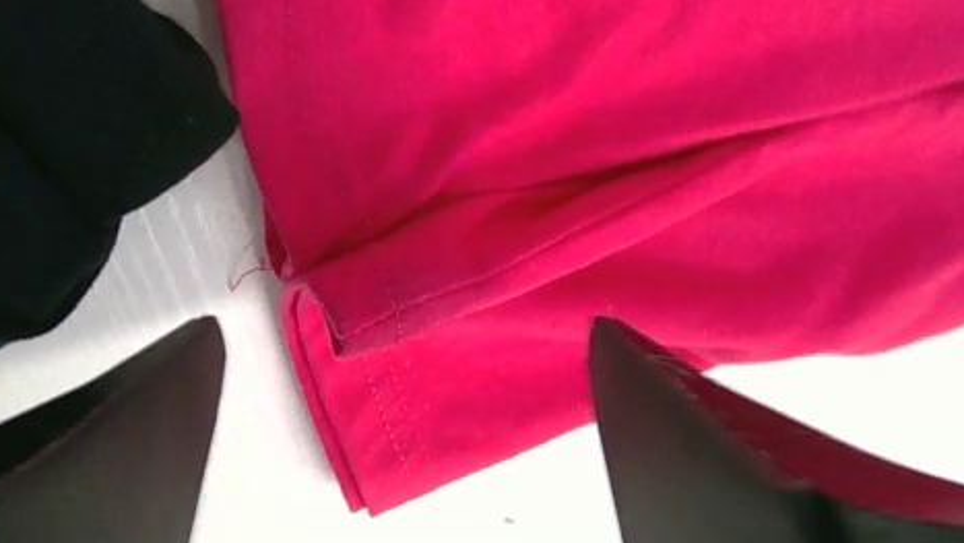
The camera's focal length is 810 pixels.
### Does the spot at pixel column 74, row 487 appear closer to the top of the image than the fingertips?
No.

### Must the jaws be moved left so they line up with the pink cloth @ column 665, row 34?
No.

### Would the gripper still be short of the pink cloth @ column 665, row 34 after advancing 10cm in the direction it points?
No.

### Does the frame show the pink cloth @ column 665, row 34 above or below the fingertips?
Above.

